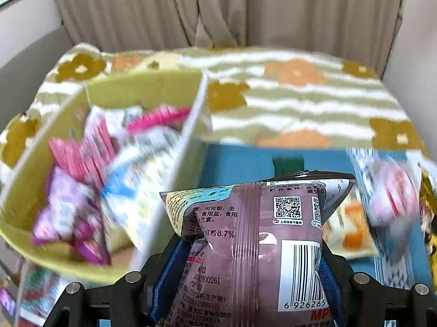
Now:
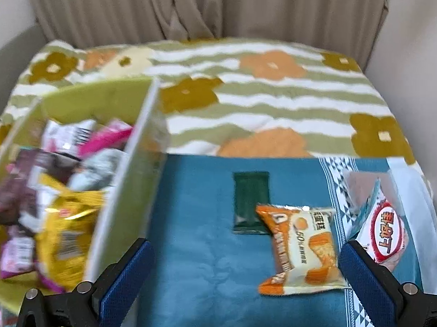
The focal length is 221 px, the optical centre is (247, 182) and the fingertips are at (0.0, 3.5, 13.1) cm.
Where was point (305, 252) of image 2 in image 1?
[342, 218]
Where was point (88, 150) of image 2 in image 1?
[139, 129]
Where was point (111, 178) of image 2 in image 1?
[165, 153]
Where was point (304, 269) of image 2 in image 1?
[342, 233]
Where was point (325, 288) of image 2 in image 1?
[360, 254]
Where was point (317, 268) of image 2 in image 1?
[353, 233]
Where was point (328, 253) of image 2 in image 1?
[361, 220]
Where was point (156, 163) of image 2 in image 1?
[203, 147]
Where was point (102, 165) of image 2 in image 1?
[155, 141]
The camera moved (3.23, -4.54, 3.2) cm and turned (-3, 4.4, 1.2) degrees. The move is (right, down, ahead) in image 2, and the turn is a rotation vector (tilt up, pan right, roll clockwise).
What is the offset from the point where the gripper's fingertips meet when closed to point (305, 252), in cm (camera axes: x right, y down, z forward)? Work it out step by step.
Same point in image 1: (342, 218)
Lens distortion: small
Without the rotation = (342, 218) rotated by (3, -4.4, -1.2) degrees = (323, 204)
Shift in y = 204 - 252 = -48 px
Pixels from centre = 204 - 182 = 22 px
Depth = (focal length * move down - pixels from centre * move ahead) / shift = (221 * (-4.54) - 22 * 3.2) / (-48) = (-1003.34 - 70.4) / (-48) = -1073.74 / (-48) = 22.4 cm
Right of the camera ≈ 6.2 cm
Down from the camera ≈ 7.5 cm
Offset = (right, down, depth) - fingertips = (6.2, 7.5, 22.4) - (0.0, 3.5, 13.1) = (6.2, 4.0, 9.3) cm
Is that point where the fingertips would close? no
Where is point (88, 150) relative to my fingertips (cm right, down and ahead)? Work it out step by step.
Same point in image 1: (139, 129)
Lens distortion: noticeable, but triangulation still works here
Without the rotation = (139, 129) rotated by (3, -4.4, -1.2) degrees = (114, 117)
Shift in y = 117 - 150 = -33 px
Pixels from centre = 117 - 182 = -65 px
Depth = (focal length * move down - pixels from centre * move ahead) / shift = (221 * (-4.54) - (-65) * 3.2) / (-33) = (-1003.34 - (-208)) / (-33) = -795.34 / (-33) = 24.1 cm
Right of the camera ≈ -21.5 cm
Down from the camera ≈ -4.3 cm
Offset = (right, down, depth) - fingertips = (-21.5, -4.3, 24.1) - (0.0, 3.5, 13.1) = (-21.5, -7.8, 11.0) cm
Is that point where the fingertips would close? no
